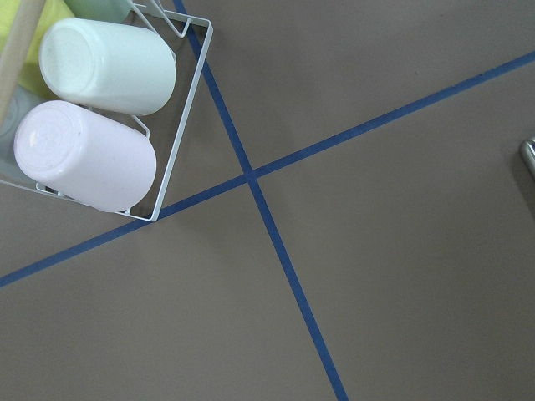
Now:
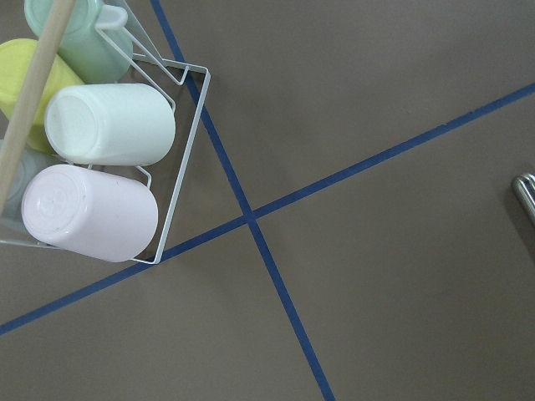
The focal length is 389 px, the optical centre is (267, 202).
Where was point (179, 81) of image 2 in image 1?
[180, 33]
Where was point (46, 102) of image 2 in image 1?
[41, 35]
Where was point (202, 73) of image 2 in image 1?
[204, 27]
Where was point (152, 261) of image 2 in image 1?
[149, 218]
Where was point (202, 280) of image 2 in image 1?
[200, 239]
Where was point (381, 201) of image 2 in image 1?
[386, 163]
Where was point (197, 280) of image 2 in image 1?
[195, 238]
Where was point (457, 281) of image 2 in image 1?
[460, 245]
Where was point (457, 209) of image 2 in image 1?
[463, 172]
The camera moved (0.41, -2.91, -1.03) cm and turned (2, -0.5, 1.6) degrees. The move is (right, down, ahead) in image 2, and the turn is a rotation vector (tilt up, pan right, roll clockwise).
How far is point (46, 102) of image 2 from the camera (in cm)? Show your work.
Same point in image 1: (41, 35)
Lens distortion: small
With the camera's turn undone = (41, 35) rotated by (-2, 0.5, -1.6) degrees = (44, 58)
Disparity in y = 58 − 102 = -44 px
Pixels from centre = 58 − 202 = -144 px
Depth = (focal length × move down − pixels from centre × move ahead) ÷ disparity = (389 × (-2.91) − (-144) × (-1.03)) ÷ (-44) = (-1131.99 − 148.32) ÷ (-44) = -1280.31 ÷ (-44) = 29.1 cm
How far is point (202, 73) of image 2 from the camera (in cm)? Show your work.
Same point in image 1: (204, 27)
Lens distortion: small
With the camera's turn undone = (204, 27) rotated by (-2, 0.5, -1.6) degrees = (204, 45)
Disparity in y = 45 − 73 = -28 px
Pixels from centre = 45 − 202 = -157 px
Depth = (focal length × move down − pixels from centre × move ahead) ÷ disparity = (389 × (-2.91) − (-157) × (-1.03)) ÷ (-28) = (-1131.99 − 161.71) ÷ (-28) = -1293.7 ÷ (-28) = 46.2 cm
